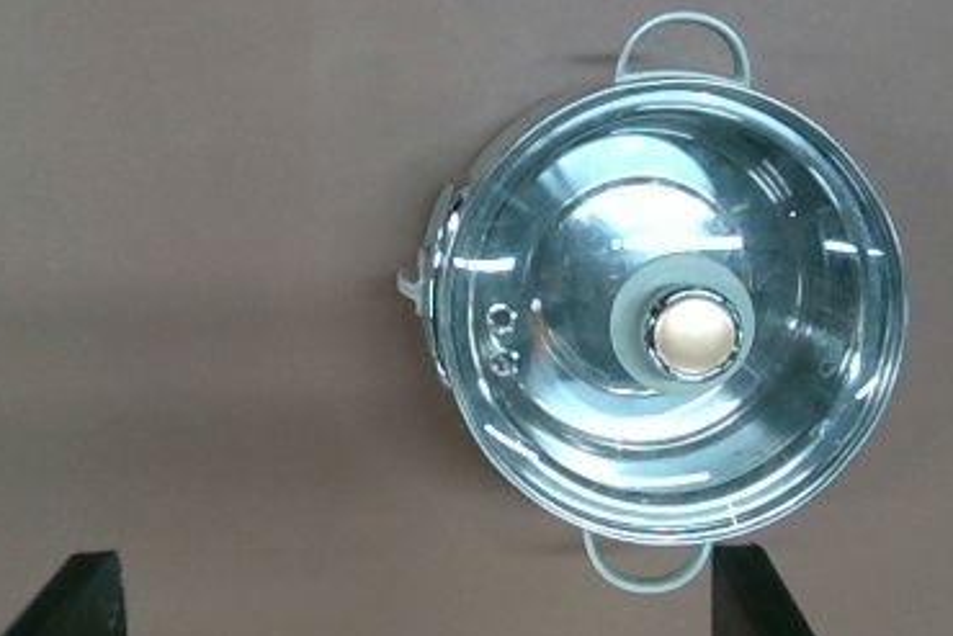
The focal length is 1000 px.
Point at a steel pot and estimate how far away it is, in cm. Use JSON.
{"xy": [652, 287], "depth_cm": 47.6}
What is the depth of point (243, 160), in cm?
63.2
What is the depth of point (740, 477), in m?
0.551
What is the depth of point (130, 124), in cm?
63.0
